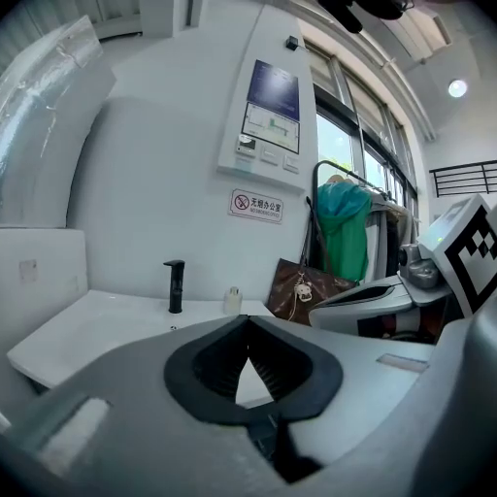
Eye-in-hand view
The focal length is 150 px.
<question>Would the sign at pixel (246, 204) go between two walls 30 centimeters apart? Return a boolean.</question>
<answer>True</answer>
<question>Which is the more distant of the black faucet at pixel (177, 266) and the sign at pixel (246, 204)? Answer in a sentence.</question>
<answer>Between the black faucet at pixel (177, 266) and the sign at pixel (246, 204), the one lying at greater depth is the sign.</answer>
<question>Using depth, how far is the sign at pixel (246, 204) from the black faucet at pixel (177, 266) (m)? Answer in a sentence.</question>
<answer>In the real scene, the sign at pixel (246, 204) and the black faucet at pixel (177, 266) are separated by 0.37 meters, point to point.</answer>
